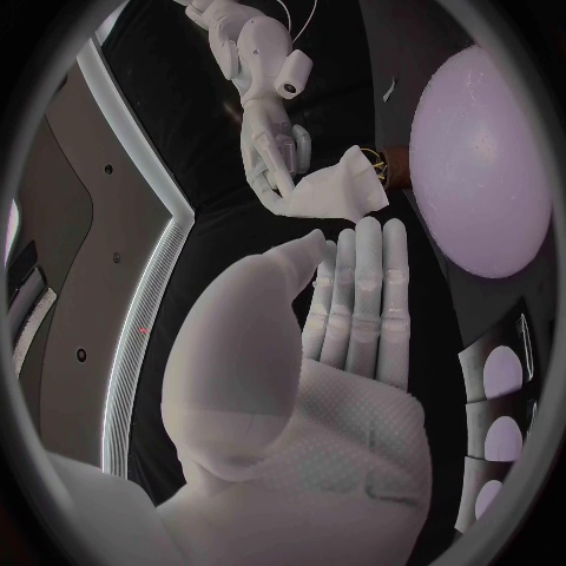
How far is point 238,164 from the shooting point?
1163 mm

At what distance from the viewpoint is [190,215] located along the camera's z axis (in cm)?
150.8

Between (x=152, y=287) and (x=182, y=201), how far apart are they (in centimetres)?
76.7

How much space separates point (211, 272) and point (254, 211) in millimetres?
472

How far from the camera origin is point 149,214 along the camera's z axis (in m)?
1.047

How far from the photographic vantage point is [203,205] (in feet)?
4.999

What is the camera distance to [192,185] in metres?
1.337

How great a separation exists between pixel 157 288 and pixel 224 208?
0.847 metres

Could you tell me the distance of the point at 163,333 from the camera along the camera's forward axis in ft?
3.355

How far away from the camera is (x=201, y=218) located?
4.906ft

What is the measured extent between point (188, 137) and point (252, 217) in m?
0.836

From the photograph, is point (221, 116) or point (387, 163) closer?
point (387, 163)

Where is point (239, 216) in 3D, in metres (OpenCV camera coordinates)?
(-0.351, -0.429, 1.180)

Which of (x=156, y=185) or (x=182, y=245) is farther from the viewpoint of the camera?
(x=182, y=245)

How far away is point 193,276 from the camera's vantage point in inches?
44.41

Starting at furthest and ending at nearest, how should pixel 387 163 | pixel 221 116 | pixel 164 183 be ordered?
pixel 164 183, pixel 221 116, pixel 387 163

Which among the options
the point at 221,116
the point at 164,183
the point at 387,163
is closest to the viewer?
the point at 387,163

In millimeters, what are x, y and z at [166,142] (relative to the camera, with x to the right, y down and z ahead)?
(-1051, -1019, 974)

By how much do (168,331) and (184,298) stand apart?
248mm

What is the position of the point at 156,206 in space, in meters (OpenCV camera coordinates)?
(-1.167, -0.565, 1.108)

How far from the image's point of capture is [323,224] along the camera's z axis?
0.801 m

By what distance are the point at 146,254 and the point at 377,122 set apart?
1.676 meters

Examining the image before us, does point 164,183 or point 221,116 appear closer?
point 221,116
